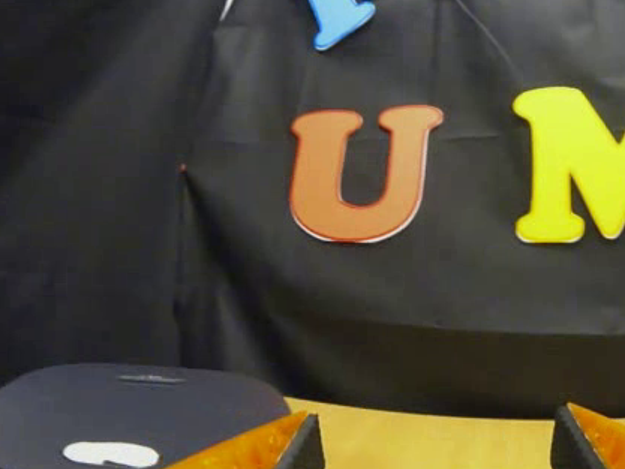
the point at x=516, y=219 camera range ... 700 millimetres
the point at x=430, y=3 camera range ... 832 millimetres
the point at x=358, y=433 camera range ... 684 millimetres
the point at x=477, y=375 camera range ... 721 millimetres
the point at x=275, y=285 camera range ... 918 millimetres
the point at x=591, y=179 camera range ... 627 millimetres
